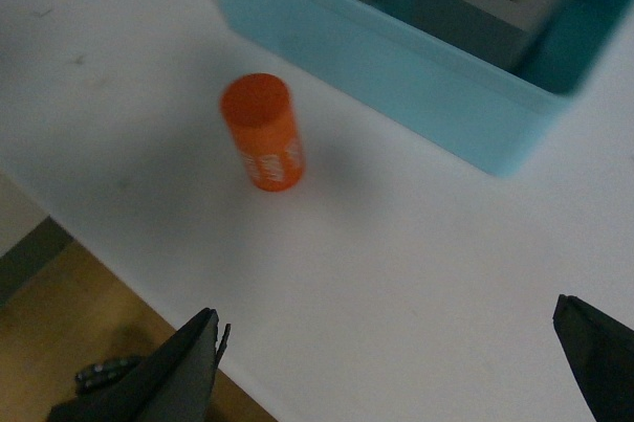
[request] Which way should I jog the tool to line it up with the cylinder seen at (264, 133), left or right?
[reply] Left.
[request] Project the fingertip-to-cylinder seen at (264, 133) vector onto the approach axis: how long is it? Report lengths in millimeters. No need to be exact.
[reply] ~173 millimeters.
